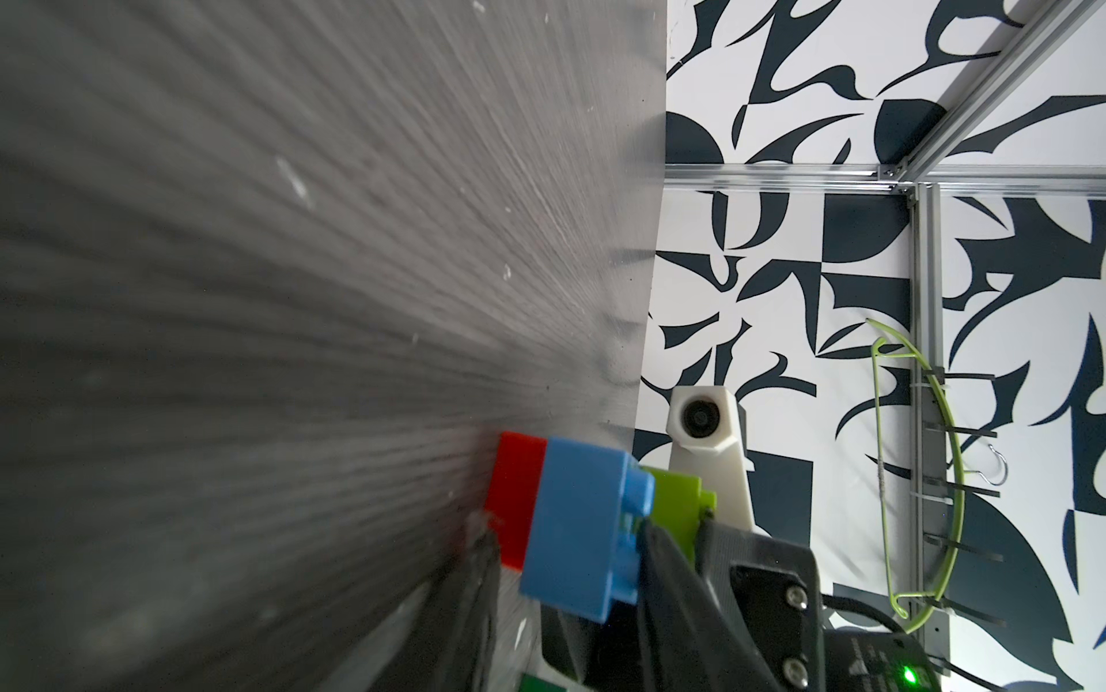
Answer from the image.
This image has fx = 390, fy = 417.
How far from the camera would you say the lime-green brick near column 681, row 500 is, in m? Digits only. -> 0.128
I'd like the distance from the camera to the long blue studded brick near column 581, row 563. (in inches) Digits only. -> 3.2
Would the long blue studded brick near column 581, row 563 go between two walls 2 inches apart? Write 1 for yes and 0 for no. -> 1
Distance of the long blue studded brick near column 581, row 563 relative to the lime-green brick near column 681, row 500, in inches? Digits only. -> 2.3
